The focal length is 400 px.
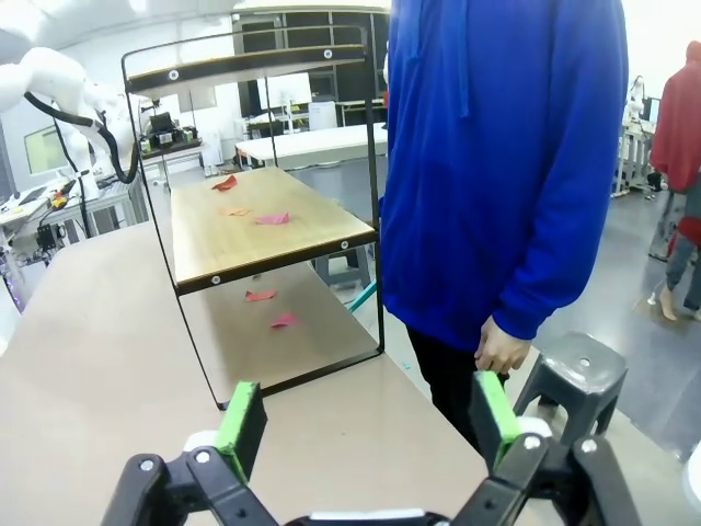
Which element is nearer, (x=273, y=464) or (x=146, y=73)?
(x=146, y=73)

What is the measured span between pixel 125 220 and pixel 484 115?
2483 millimetres

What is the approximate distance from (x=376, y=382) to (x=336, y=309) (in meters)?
0.166

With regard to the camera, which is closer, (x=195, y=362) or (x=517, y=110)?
(x=517, y=110)

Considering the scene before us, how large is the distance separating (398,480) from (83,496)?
32.0cm

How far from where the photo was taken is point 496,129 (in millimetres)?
448

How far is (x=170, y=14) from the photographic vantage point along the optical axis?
15.603 ft

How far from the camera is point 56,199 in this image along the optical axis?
6.177ft

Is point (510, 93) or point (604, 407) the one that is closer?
point (510, 93)

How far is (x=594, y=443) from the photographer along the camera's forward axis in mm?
85

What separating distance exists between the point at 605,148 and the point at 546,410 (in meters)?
1.119

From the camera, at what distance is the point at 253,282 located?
661 millimetres

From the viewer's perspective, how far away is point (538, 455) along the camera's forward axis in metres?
0.085

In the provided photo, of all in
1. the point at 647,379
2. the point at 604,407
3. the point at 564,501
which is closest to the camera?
the point at 564,501

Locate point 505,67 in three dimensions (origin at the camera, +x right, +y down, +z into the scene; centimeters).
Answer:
(18.6, -24.8, 40.7)

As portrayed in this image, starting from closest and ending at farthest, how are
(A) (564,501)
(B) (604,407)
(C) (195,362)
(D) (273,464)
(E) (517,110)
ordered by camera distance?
(A) (564,501), (D) (273,464), (E) (517,110), (C) (195,362), (B) (604,407)

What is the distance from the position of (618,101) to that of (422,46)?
0.282 m

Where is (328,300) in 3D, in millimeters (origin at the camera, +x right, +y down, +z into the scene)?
(-36, 44, 595)

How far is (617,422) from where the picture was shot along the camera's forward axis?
3.736 feet

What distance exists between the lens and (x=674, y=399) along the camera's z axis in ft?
3.826

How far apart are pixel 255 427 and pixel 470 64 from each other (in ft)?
1.565

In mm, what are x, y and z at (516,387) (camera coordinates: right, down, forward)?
(658, 462, 1435)

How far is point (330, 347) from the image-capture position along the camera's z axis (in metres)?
0.496
